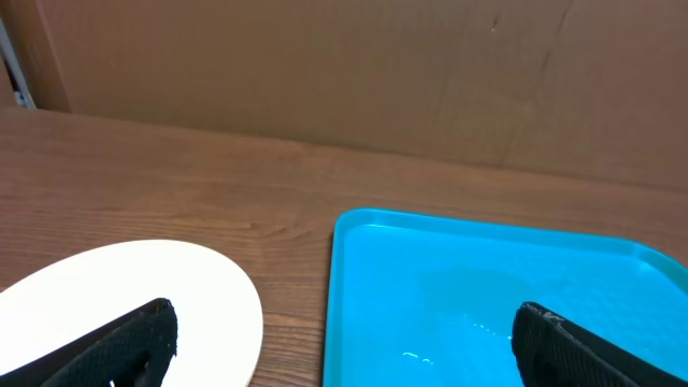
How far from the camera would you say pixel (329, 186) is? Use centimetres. 49.2 cm
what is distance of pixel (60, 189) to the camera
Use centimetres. 40.2 cm
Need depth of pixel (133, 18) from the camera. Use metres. 0.533 m
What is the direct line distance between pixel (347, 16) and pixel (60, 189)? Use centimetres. 43.4 cm
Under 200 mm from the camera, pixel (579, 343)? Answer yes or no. yes
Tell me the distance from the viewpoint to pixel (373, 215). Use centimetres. 42.0 cm
